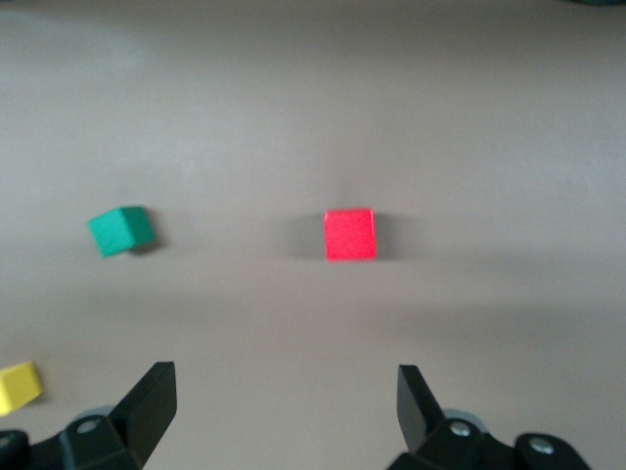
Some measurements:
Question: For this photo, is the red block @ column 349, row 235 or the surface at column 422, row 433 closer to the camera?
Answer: the surface at column 422, row 433

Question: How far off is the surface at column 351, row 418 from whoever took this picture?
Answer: 0.499 m

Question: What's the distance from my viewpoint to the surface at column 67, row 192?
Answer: 0.507 m

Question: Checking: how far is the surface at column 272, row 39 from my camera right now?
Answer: 0.451 m

